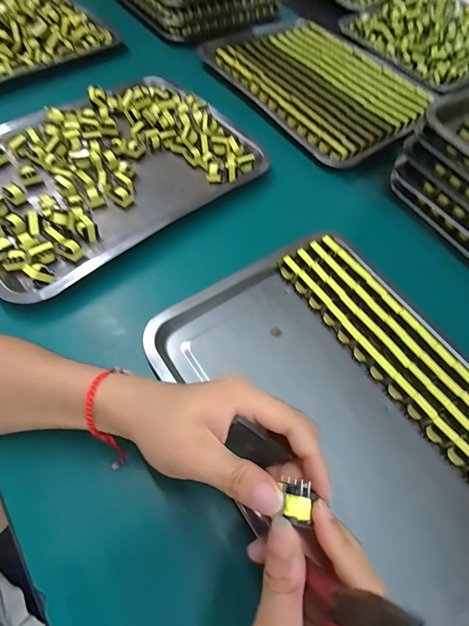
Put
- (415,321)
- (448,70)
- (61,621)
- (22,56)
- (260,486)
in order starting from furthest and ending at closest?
(448,70), (22,56), (415,321), (61,621), (260,486)

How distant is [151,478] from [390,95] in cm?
67.9

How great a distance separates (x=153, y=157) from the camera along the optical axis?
1.610ft

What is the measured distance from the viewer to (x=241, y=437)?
0.214 m

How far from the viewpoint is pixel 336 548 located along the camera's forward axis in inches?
6.98

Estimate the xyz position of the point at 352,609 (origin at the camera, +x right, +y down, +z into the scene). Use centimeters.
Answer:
(5.5, 13.8, 15.7)

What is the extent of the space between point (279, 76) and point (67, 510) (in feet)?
2.257

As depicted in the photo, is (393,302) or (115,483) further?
(393,302)

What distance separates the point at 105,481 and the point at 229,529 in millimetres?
119

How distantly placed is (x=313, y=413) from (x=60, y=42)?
71.9 centimetres

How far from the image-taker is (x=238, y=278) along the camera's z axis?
38.0 cm

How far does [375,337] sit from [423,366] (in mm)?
53

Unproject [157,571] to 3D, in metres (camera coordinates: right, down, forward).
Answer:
(-0.064, 0.214, 0.278)

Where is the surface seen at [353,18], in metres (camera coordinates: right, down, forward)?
(0.244, -0.605, 0.690)

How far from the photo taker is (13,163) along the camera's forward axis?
0.452 metres

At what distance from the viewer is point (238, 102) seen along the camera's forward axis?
0.601 m

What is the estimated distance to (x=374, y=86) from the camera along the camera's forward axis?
57.9 cm

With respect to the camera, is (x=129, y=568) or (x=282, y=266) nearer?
(x=129, y=568)

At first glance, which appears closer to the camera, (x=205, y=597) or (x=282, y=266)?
(x=205, y=597)

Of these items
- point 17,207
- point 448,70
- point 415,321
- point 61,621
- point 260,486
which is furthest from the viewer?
point 448,70

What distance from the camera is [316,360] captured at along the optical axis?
14.26 inches

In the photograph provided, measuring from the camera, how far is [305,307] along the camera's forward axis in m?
0.386

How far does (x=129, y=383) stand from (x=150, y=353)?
8.5 centimetres
